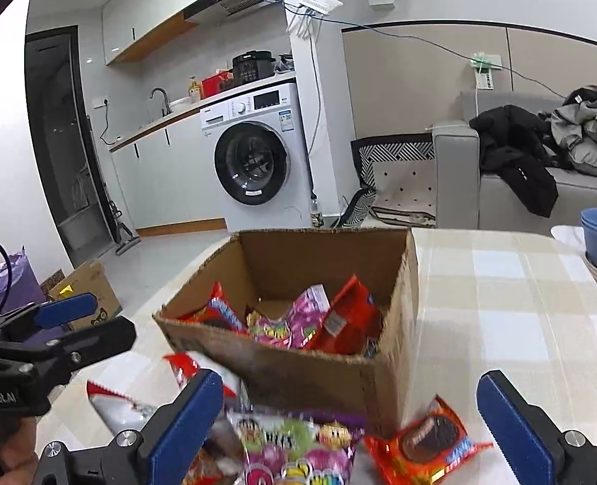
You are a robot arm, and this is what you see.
Operator: Judging from the image, how far is the purple candy bag near <291, 483> from the surface at <479, 57>? Use a full sentence.
Robot: The segment joining the purple candy bag near <291, 483> and the surface at <479, 57> has a length of 236.0 centimeters.
Operator: Quick sanity check: the surface at <230, 220> more than 400 centimeters out from the camera? (yes/no)
Robot: no
Operator: depth from camera for the surface at <479, 309>
Use a full sentence.
Robot: The distance between the lens and the surface at <479, 309> is 29.6 centimeters.
